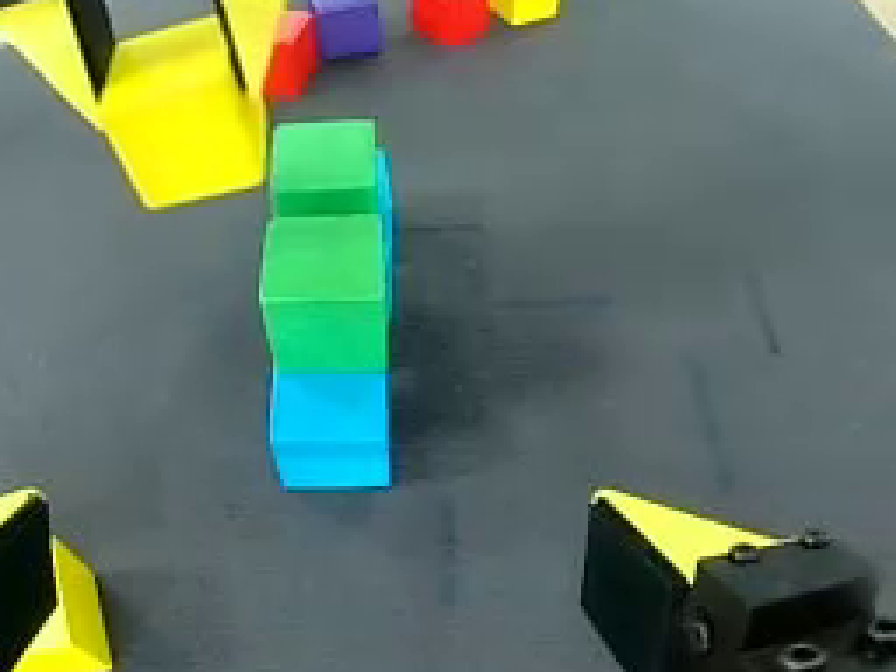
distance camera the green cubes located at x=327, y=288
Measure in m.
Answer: About 0.176 m.
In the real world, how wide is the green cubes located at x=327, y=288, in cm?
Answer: About 2.9 cm.
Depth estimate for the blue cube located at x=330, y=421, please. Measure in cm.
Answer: Around 18.5 cm.
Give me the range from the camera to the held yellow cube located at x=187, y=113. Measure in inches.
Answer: Estimated at 6.1 in.
